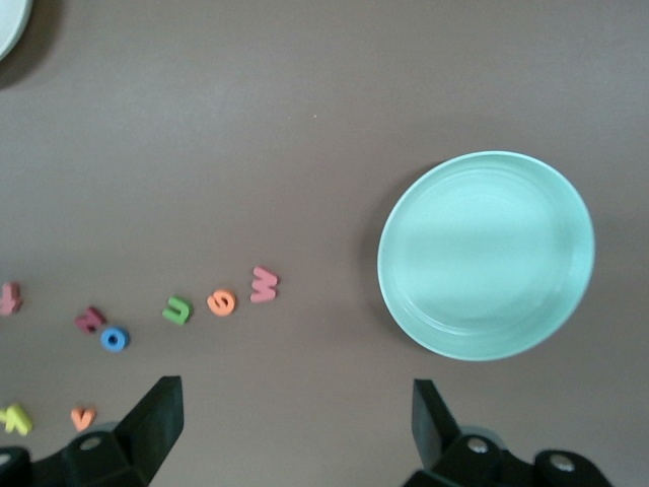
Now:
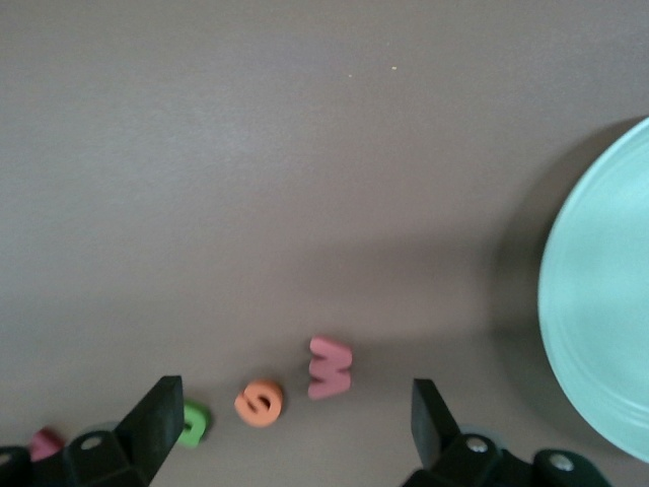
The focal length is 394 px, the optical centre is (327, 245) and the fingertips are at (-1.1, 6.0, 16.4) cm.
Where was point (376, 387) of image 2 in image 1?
[290, 298]
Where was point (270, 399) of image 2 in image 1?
[228, 300]
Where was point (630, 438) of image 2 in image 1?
[430, 341]
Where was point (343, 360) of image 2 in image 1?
[272, 281]
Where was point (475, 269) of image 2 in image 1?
[351, 243]
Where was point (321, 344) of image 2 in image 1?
[260, 271]
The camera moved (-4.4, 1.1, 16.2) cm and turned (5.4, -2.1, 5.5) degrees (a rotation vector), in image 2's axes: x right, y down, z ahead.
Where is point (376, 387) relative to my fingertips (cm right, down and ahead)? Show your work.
Match in image 1: (290, 298)
Lens distortion: small
Without the rotation = (290, 298) rotated by (-5.4, 2.1, -5.5) degrees = (311, 339)
Shift in x = 311 - 376 = -65 px
Pixels from centre = 311 - 327 = -16 px
Depth = (focal length * move right - pixels from centre * move ahead) / shift = (394 * (-4.4) - (-16) * 16.2) / (-65) = (-1733.6 - (-259.2)) / (-65) = -1474.4 / (-65) = 22.7 cm
Right of the camera = (x - centre x) * depth / focal length = (376 - 327) * 22.7 / 394 = 2.8 cm
Down from the camera = (y - centre y) * depth / focal length = (387 - 245) * 22.7 / 394 = 8.2 cm
From the fingertips = (right, down, depth) - fingertips = (2.8, 8.2, 22.7) - (-1.1, 6.0, 16.4) = (3.9, 2.2, 6.3) cm
Would closing now pinch that exact spot? no
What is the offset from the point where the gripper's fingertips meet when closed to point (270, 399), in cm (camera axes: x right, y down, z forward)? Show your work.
Match in image 1: (228, 300)
Lens distortion: small
Without the rotation = (228, 300) rotated by (-5.4, 2.1, -5.5) degrees = (249, 347)
Shift in y = 347 - 399 = -52 px
Pixels from centre = 347 - 245 = 102 px
Depth = (focal length * move down - pixels from centre * move ahead) / shift = (394 * 1.1 - 102 * 16.2) / (-52) = (433.4 - 1652.4) / (-52) = -1219 / (-52) = 23.4 cm
Right of the camera = (x - centre x) * depth / focal length = (270 - 327) * 23.4 / 394 = -3.4 cm
Down from the camera = (y - centre y) * depth / focal length = (399 - 245) * 23.4 / 394 = 9.1 cm
From the fingertips = (right, down, depth) - fingertips = (-3.4, 9.1, 23.4) - (-1.1, 6.0, 16.4) = (-2.3, 3.1, 7.0) cm
Would closing now pinch that exact spot? no
